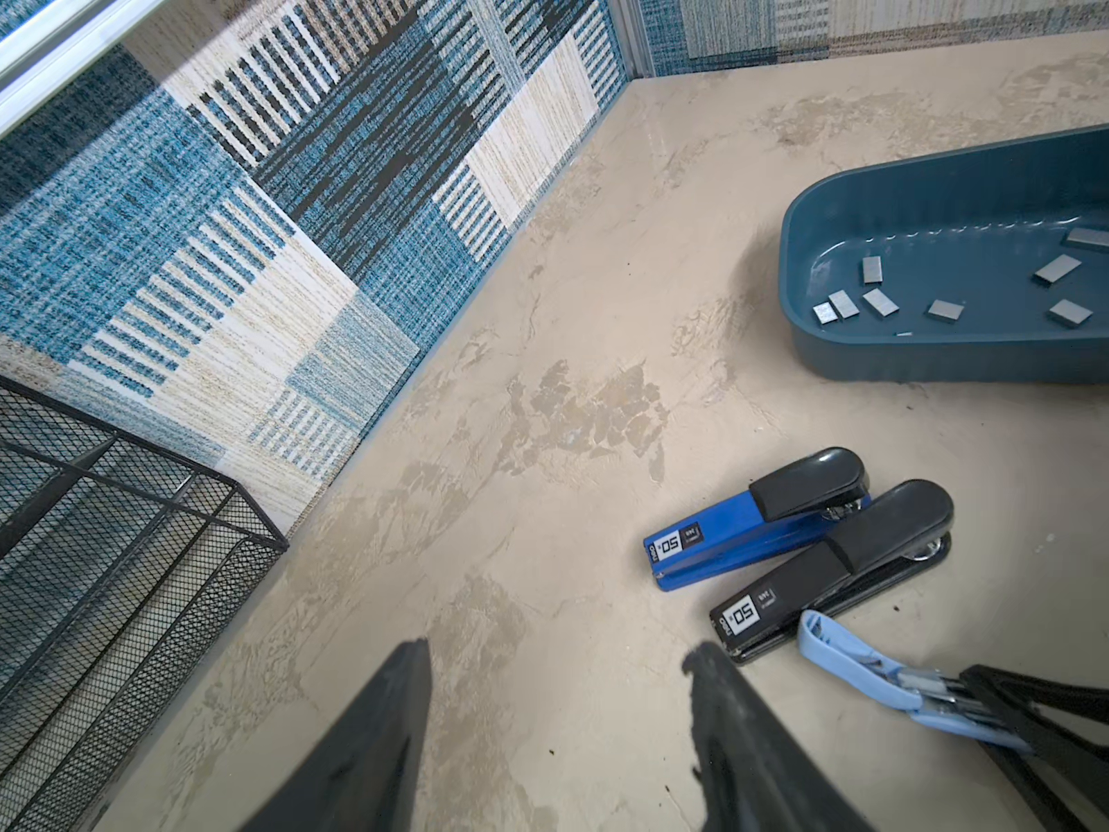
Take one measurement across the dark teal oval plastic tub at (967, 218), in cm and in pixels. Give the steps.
Real size ~ 16.7 cm
Opposite edges: (1013, 141), (1013, 380)
Size in the image = 380 - 141 = 239 px
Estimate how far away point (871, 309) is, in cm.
37.8
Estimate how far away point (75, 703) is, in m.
0.432
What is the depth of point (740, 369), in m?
0.405
